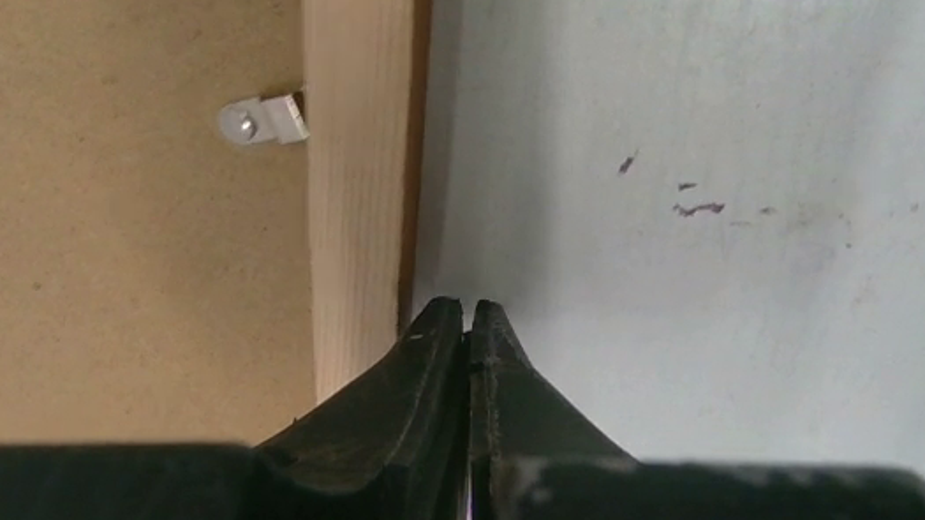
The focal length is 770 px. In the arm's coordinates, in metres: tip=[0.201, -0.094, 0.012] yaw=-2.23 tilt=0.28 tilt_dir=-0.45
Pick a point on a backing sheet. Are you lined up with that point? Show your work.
Backing sheet: pixel (0, 62)
Where the gripper would land: (471, 304)
Error right in the image: about -0.078 m
Error up in the image: about 0.051 m
Image right, in the arm's axes = (cos(yaw), sin(yaw)) = (cos(-2.23), sin(-2.23)) = (-0.612, -0.790)
Image up, in the arm's axes = (-sin(yaw), cos(yaw)) = (0.790, -0.612)
Move = error right * image right + error up * image up = -0.078 * (-0.612, -0.790) + 0.051 * (0.790, -0.612) = (0.088, 0.030) m
Goal = tip + move = (0.201, -0.094) + (0.088, 0.030) = (0.289, -0.064) m
Distance to move = sqrt(0.088^2 + 0.030^2) = 0.093 m
Lined up (within 0.02 m)? 0.093 >= 0.02, so no
